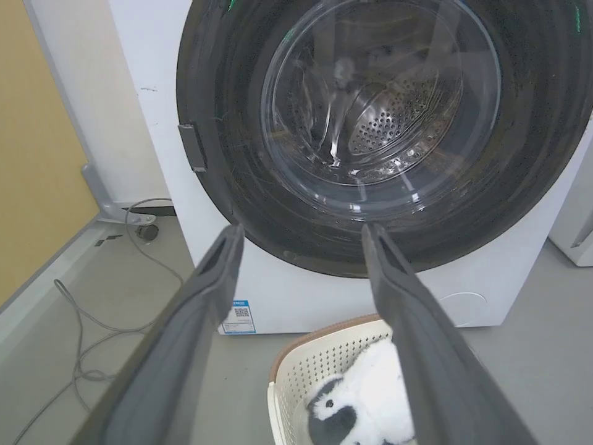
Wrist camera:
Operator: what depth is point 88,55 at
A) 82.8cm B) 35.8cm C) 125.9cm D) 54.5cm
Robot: A)
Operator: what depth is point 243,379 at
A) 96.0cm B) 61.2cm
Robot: B)
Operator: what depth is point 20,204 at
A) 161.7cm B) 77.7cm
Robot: B)
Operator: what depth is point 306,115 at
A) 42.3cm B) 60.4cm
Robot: A)
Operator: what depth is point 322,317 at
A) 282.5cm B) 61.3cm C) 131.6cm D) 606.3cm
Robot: B)
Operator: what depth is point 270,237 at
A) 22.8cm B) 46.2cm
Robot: B)
